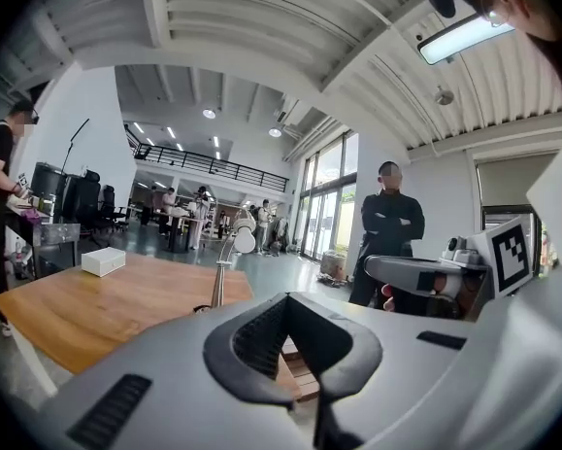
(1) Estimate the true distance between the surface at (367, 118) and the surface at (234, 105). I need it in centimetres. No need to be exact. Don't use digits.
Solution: Six hundred forty-nine centimetres
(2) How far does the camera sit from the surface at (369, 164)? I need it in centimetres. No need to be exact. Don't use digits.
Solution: Three hundred two centimetres
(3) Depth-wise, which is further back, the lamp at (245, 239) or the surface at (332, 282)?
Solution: The surface at (332, 282)
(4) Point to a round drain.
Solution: No round drain in this image
